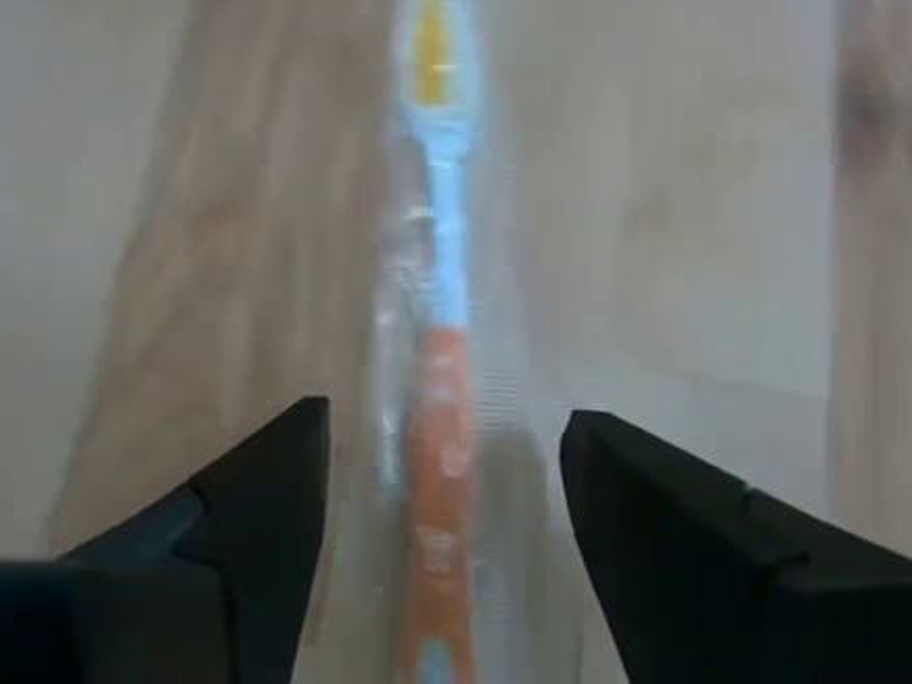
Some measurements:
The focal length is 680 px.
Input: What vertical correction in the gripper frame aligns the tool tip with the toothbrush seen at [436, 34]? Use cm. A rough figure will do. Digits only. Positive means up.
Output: 6
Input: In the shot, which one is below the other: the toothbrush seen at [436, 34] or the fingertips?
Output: the fingertips
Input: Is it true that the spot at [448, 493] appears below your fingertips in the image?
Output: yes
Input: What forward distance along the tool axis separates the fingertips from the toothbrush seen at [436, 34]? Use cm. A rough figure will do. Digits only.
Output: 5
